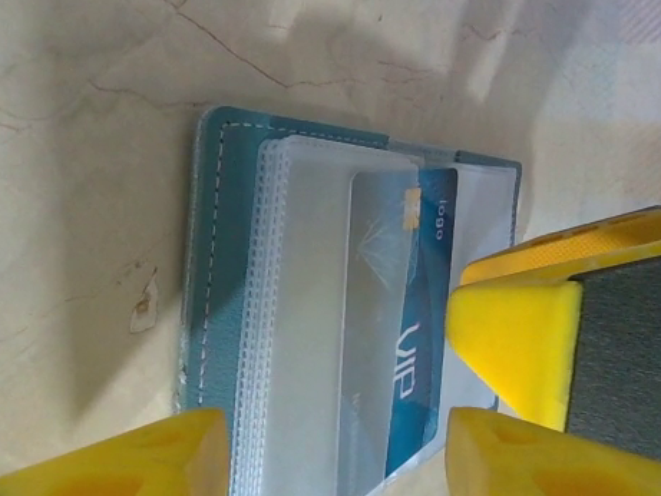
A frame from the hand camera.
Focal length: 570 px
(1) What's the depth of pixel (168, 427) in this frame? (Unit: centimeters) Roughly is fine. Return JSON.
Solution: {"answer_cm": 8}
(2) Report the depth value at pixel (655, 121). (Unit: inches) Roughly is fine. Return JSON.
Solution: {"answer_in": 19}
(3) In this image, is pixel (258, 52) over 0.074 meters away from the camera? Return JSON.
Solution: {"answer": true}
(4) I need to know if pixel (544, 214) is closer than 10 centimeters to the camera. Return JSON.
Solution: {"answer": false}
